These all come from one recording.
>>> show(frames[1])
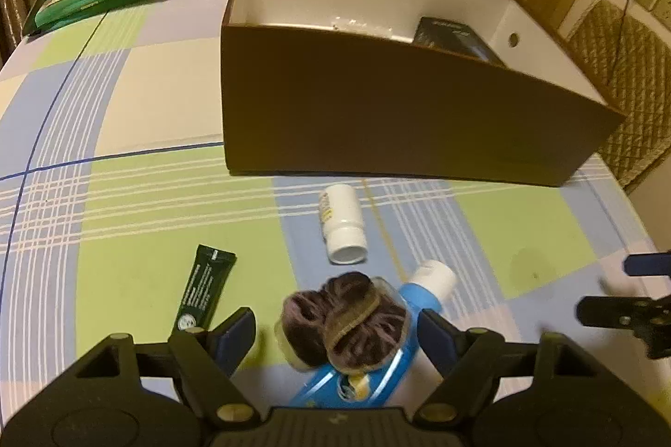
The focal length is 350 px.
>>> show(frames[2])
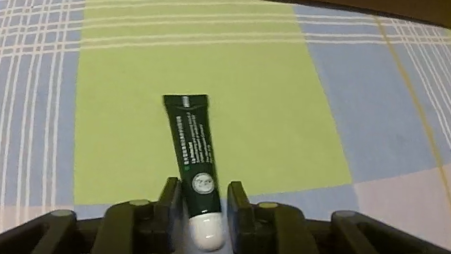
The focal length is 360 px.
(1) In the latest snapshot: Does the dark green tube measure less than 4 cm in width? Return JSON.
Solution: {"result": true}
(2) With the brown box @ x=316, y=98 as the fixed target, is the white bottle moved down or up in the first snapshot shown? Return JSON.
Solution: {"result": "up"}
